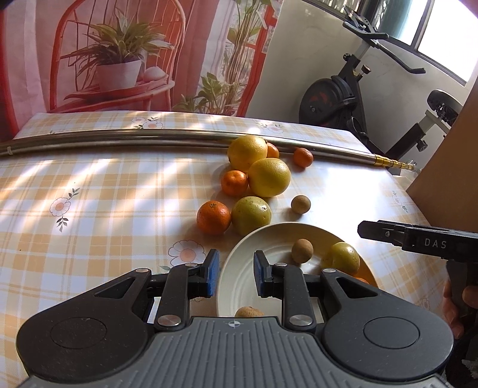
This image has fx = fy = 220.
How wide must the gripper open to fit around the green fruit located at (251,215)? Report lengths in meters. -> In reality, the green fruit located at (251,215) is 0.047 m wide.
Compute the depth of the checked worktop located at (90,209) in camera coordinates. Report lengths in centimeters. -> Looking through the camera, the checked worktop located at (90,209) is about 23.0 cm away.
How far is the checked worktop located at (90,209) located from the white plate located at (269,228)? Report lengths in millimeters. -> A straight line from the checked worktop located at (90,209) to the white plate located at (269,228) would be 214 mm long.
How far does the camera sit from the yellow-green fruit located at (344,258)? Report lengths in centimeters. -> In this image, the depth of the yellow-green fruit located at (344,258) is roughly 21.7 cm.
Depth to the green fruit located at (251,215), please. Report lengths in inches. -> Measured from the camera, the green fruit located at (251,215) is 9.5 in away.
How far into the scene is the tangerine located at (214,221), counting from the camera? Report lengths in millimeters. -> Along the camera's viewing axis, the tangerine located at (214,221) is 234 mm out.
